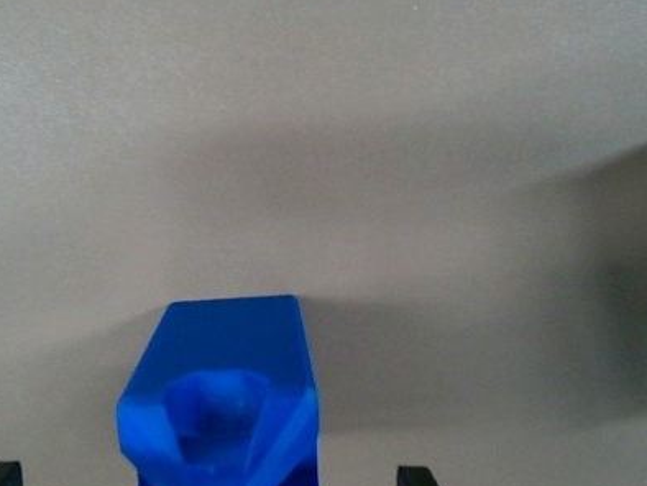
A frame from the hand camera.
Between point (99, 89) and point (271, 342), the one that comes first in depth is point (271, 342).
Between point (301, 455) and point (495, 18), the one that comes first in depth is point (301, 455).
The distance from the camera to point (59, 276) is 207 mm.
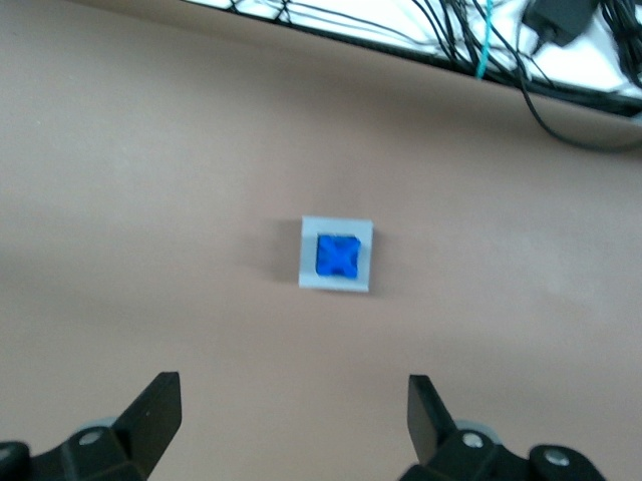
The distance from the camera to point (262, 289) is 576 mm.
